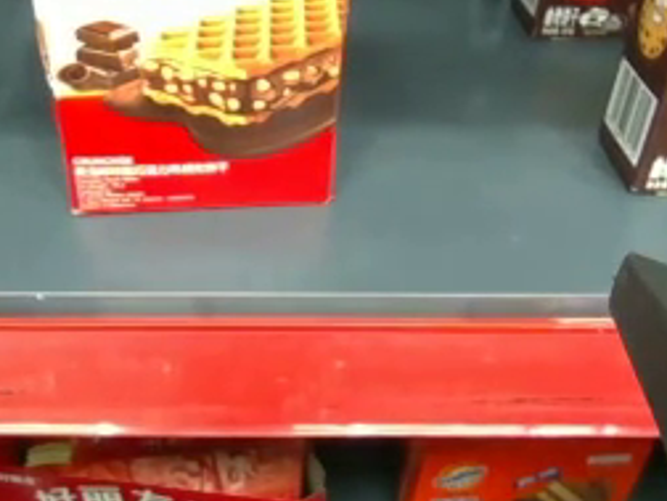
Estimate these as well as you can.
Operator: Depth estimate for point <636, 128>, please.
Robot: 36cm
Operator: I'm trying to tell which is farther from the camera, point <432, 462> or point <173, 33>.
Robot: Point <432, 462>
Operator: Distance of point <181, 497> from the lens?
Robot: 59cm
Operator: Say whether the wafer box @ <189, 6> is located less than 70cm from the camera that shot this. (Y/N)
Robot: Y
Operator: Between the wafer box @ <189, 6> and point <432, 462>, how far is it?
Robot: 46cm
